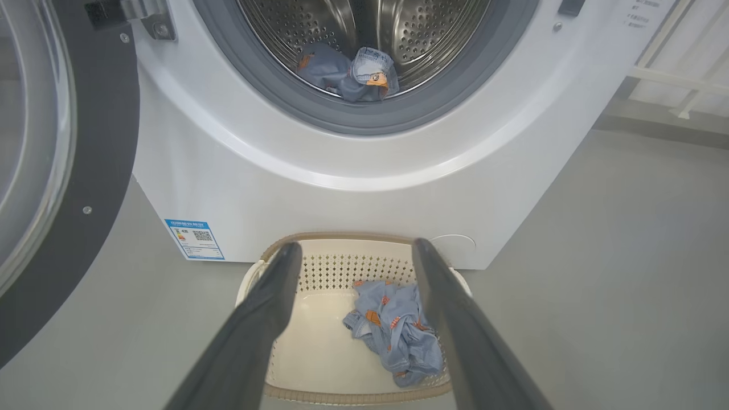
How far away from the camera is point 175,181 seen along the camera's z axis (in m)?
0.360

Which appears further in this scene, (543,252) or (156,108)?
(543,252)

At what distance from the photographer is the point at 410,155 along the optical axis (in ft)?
1.201

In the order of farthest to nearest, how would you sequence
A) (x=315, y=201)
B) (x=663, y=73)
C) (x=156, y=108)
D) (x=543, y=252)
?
1. (x=663, y=73)
2. (x=543, y=252)
3. (x=315, y=201)
4. (x=156, y=108)

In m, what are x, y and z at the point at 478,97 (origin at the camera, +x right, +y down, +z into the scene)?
(0.132, -0.120, 0.315)

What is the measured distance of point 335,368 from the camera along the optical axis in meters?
0.410

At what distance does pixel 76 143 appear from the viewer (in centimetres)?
19.4

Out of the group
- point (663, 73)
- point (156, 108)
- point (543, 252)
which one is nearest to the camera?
point (156, 108)

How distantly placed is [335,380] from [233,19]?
466mm

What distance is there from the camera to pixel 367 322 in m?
0.428

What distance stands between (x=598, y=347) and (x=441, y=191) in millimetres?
405

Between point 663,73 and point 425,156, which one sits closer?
point 425,156

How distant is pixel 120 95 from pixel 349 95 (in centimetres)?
23.6

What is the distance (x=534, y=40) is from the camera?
27.3 cm

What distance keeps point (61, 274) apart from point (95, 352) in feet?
0.920

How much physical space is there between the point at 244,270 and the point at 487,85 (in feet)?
1.612

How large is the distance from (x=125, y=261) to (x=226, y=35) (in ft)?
1.565

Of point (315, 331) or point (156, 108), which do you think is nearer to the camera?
point (156, 108)

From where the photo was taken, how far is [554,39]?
0.891 feet

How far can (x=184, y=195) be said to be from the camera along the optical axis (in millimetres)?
378

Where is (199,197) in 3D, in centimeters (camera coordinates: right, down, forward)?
(-23.2, -0.4, 38.2)

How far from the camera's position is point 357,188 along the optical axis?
38.5 centimetres

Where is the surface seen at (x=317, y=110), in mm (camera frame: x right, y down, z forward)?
(-55, -105, 321)
